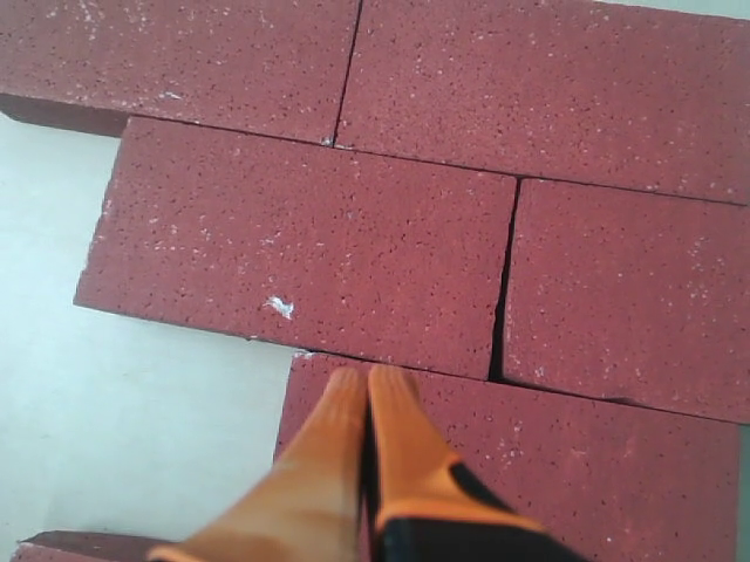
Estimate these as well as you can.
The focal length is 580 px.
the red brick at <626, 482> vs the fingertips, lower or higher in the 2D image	Lower.
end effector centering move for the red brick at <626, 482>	Right 13.1 cm / down 14.0 cm.
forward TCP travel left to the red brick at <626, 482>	13.5 cm.
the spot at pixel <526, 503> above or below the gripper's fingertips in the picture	Below.
